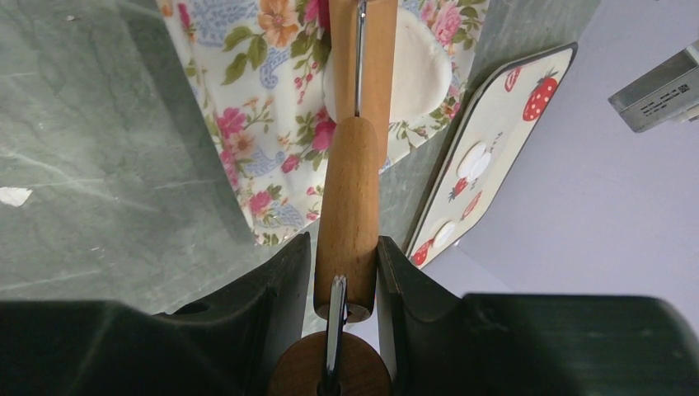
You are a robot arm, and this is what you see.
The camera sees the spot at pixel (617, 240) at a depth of 57.4 centimeters.
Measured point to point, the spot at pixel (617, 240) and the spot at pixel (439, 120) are 45.4 centimeters apart.
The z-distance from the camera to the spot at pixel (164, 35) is 13.5 centimeters.
